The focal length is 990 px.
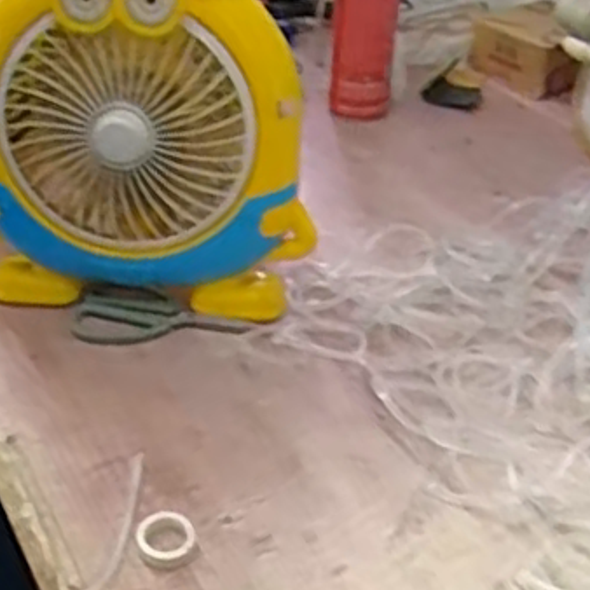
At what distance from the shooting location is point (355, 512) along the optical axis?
62.7cm

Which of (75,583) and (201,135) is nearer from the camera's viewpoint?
(75,583)

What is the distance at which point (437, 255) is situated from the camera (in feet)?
2.569

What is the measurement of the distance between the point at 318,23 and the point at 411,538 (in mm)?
794

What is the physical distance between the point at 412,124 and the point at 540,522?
57.2cm

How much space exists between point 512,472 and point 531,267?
0.192m

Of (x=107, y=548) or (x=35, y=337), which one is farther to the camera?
(x=35, y=337)

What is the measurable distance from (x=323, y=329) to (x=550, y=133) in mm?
469

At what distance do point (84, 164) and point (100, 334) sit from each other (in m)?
0.131

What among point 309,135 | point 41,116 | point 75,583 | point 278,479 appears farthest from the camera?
point 309,135

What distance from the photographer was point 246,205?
0.715 metres

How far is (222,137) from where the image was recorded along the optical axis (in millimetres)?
701

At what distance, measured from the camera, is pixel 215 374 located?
721 mm

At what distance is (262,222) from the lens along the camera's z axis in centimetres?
72.4

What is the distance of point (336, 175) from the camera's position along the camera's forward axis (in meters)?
1.019

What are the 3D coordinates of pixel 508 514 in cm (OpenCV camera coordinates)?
(13.0, 13.3, 61.8)

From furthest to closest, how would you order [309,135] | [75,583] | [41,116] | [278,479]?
[309,135] → [41,116] → [278,479] → [75,583]

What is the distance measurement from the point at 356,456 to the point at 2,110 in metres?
0.348

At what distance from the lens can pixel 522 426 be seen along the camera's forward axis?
0.689 meters

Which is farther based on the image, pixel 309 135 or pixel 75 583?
pixel 309 135

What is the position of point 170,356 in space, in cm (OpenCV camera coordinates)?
(-9.2, 4.6, 73.1)

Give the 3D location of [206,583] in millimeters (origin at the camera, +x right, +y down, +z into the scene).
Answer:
(-51, 167, 574)

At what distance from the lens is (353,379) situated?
71.2cm
